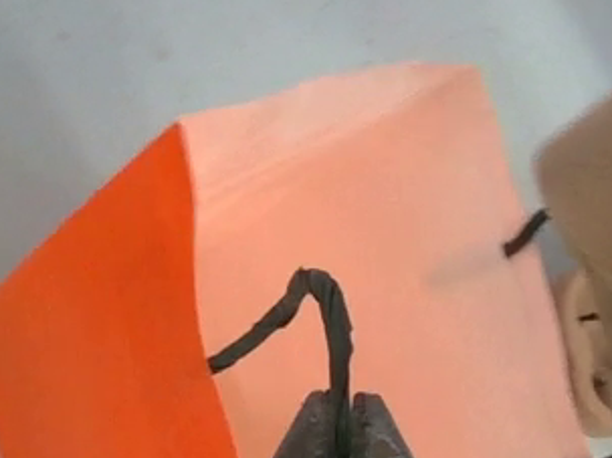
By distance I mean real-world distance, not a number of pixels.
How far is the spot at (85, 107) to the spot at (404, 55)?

8.8in.

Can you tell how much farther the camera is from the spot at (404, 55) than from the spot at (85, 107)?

3.6in.

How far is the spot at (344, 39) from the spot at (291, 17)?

1.5in.

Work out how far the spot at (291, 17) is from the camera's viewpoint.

23.2in.

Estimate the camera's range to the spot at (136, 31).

21.5in.

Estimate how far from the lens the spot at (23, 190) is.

19.4in.

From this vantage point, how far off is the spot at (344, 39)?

23.6in.

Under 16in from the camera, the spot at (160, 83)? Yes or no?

No.

